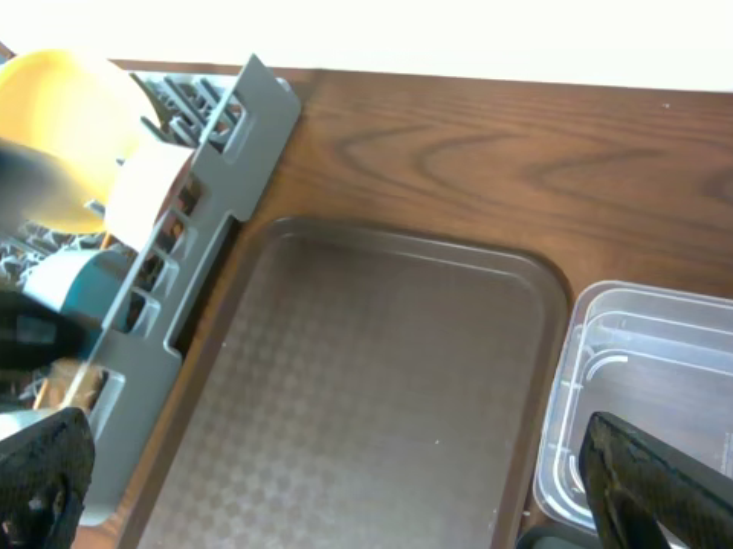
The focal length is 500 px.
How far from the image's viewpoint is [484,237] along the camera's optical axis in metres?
0.437

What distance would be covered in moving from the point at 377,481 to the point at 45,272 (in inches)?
12.53

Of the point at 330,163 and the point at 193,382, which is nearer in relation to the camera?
the point at 193,382

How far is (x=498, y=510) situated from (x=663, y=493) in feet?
1.000

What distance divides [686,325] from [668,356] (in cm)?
4.1

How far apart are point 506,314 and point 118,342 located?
1.048 feet

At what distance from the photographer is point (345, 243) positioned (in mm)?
471

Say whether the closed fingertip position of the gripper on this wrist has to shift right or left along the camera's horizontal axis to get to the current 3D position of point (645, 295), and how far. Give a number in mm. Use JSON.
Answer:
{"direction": "right", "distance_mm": 161}

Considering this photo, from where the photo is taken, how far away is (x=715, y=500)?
0.069 m

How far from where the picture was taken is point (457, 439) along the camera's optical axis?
376mm

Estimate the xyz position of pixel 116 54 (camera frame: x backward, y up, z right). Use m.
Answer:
(-0.709, 0.330, -0.373)

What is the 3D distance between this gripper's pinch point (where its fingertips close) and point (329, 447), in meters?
0.323

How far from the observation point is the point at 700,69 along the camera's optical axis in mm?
422

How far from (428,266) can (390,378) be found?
10.4 centimetres

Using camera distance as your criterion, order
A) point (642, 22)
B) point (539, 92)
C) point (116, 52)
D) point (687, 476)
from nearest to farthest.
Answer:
point (687, 476) < point (642, 22) < point (539, 92) < point (116, 52)

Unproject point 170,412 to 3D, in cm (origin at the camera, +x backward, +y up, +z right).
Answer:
(-45.2, -13.0, -18.4)

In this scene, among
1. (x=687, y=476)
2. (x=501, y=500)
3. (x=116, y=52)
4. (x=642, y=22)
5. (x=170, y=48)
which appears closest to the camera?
(x=687, y=476)

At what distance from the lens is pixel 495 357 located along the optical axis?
0.393 m

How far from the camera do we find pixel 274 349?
448mm

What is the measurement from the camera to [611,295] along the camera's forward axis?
29.0 cm

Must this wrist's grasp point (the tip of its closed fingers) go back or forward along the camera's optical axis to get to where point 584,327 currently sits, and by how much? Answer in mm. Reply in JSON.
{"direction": "forward", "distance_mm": 190}

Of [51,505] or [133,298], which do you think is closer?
[51,505]

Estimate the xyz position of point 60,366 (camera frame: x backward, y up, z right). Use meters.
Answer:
(-0.268, -0.053, -0.174)

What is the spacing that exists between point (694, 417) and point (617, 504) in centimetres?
30.9

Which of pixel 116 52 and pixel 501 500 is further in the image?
pixel 116 52

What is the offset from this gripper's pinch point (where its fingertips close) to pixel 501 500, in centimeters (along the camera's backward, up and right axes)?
(-25.8, -12.4, 10.1)

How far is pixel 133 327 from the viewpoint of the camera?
42.4 centimetres
